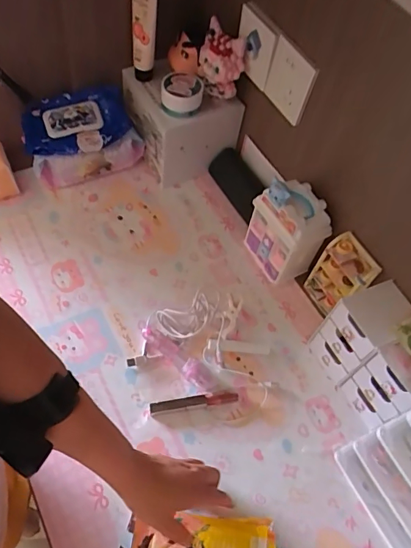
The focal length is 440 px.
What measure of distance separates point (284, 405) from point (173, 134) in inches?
18.50

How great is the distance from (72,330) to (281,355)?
12.82 inches

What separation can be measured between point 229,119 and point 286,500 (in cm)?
61.3

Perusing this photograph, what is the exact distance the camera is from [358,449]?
1.743 ft

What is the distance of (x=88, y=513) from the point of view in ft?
1.681

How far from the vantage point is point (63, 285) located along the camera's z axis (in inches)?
27.58

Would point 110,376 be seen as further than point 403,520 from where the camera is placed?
Yes

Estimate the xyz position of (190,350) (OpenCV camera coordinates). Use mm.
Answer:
(-26, 121, 656)

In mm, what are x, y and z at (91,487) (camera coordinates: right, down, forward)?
(-151, 283, 530)

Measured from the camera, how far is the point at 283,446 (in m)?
0.595

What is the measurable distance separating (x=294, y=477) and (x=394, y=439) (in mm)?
163

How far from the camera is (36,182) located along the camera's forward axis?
31.26 inches

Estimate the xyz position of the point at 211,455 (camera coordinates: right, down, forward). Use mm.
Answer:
(7, 252, 573)

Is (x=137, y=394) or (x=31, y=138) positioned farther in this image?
(x=31, y=138)

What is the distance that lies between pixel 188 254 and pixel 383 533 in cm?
49.9

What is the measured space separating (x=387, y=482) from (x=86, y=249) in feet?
1.838

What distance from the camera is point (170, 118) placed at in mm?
750

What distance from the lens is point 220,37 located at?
0.733 meters

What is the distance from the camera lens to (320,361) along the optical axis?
67.1 centimetres

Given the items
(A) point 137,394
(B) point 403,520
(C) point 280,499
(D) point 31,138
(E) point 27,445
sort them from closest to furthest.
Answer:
1. (E) point 27,445
2. (B) point 403,520
3. (C) point 280,499
4. (A) point 137,394
5. (D) point 31,138

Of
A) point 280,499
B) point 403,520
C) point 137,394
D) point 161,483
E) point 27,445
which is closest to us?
point 27,445

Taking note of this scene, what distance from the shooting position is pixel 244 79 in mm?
747

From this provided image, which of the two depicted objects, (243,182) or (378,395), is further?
(243,182)
